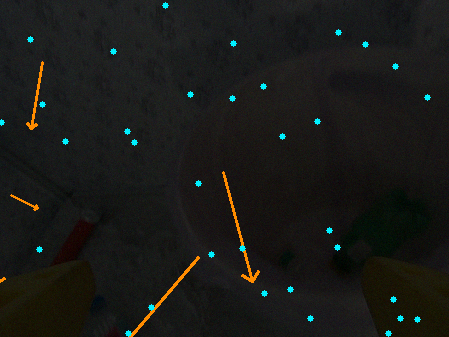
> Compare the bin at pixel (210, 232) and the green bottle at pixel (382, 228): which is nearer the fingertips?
the bin
